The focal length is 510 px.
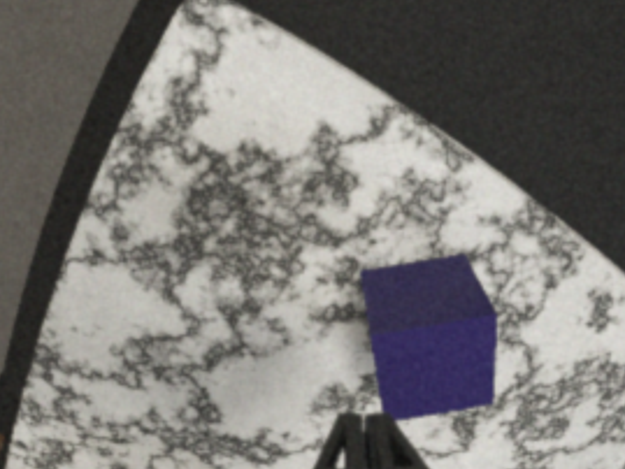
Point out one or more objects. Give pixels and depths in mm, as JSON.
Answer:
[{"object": "cube", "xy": [430, 337], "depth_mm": 220}]

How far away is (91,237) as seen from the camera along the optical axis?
0.262 m

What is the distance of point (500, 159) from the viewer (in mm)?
1056

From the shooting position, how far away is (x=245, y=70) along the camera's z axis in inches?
8.88

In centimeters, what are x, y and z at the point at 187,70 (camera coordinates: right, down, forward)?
(-5.8, -7.6, 22.5)

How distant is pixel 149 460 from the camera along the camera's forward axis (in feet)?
1.118

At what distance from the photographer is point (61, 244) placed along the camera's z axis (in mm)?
1142

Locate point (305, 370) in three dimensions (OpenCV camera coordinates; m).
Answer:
(-0.004, 0.081, 0.301)

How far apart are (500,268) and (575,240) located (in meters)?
0.047

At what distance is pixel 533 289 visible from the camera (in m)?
0.277

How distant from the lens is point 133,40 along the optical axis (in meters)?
0.945

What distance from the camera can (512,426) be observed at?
12.88 inches

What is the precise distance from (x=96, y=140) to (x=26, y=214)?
21.8cm
